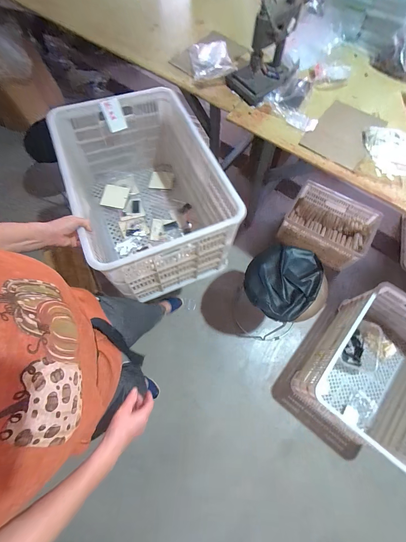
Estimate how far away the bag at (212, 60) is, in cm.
93.0
